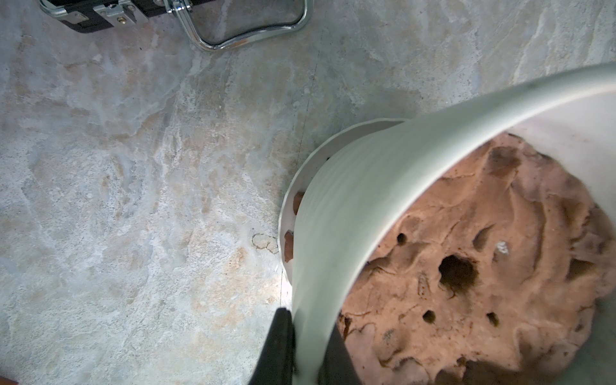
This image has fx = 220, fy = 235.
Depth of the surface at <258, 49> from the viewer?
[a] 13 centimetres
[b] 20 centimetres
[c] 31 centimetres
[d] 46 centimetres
[b]
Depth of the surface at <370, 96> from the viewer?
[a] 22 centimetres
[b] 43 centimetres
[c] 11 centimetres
[a]
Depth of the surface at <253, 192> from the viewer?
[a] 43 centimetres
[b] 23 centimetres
[b]
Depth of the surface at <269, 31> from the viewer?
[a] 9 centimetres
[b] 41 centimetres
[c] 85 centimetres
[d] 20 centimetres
[d]
